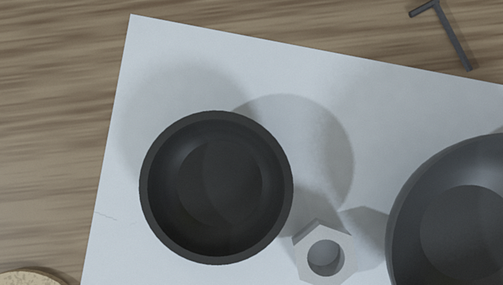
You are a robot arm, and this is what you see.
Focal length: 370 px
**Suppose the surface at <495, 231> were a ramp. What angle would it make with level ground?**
0 deg.

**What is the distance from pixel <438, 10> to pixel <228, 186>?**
15.5 cm.

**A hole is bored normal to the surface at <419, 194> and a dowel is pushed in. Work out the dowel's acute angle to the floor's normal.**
36 deg.

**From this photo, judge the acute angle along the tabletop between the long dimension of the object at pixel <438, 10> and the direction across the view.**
62 deg.

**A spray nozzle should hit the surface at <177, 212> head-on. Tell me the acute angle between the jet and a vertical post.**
45 deg.

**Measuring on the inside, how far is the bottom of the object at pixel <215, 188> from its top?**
1.7 cm.

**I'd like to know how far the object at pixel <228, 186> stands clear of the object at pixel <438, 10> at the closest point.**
10.5 cm.

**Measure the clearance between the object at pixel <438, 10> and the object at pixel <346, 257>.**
11.2 cm.

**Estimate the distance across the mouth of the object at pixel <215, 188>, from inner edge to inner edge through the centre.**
7.3 cm.

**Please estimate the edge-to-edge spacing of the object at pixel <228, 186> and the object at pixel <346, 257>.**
1.2 cm.

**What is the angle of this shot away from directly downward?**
2 deg.

